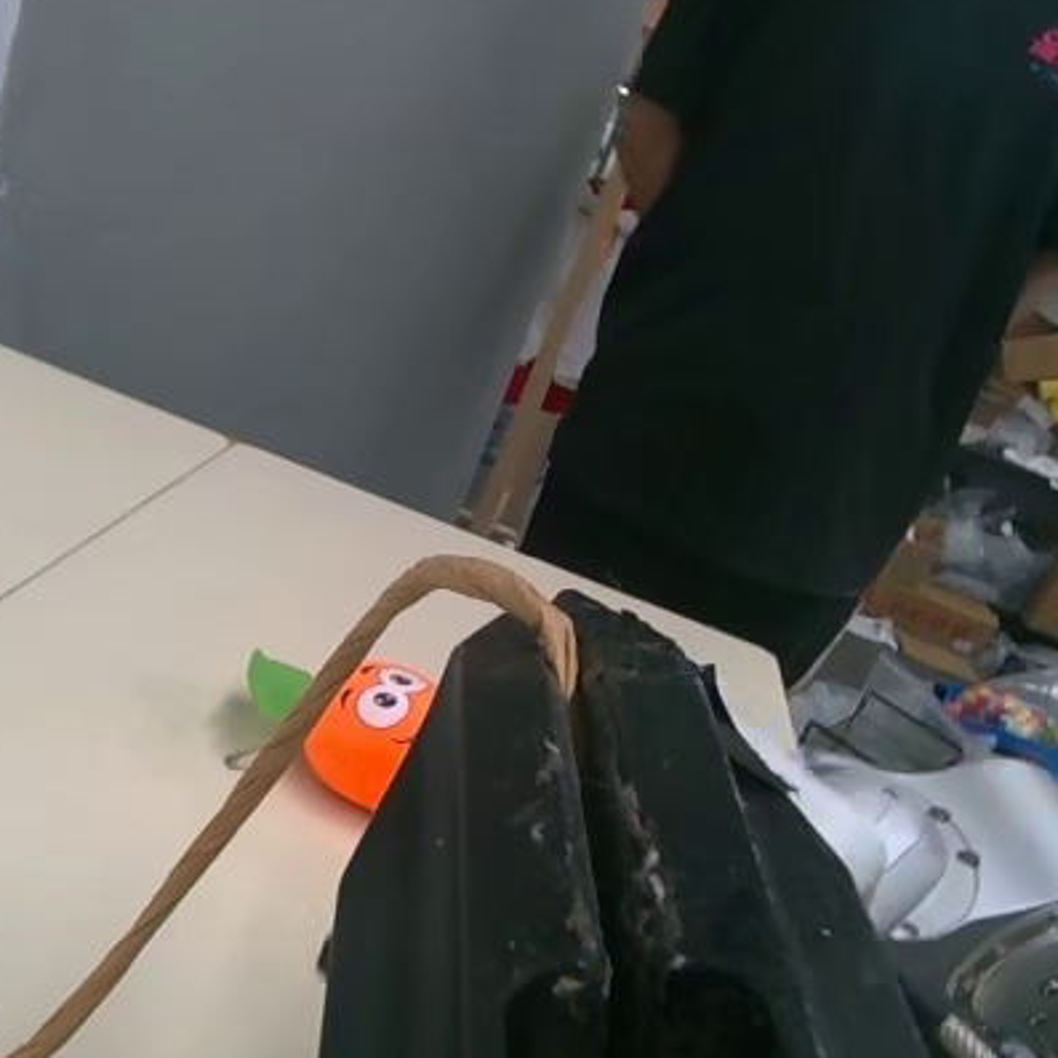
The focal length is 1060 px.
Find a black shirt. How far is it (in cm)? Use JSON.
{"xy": [872, 262], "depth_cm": 86.4}
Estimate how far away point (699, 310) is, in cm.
89.3
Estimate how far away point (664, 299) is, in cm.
90.6
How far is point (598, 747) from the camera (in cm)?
7.0
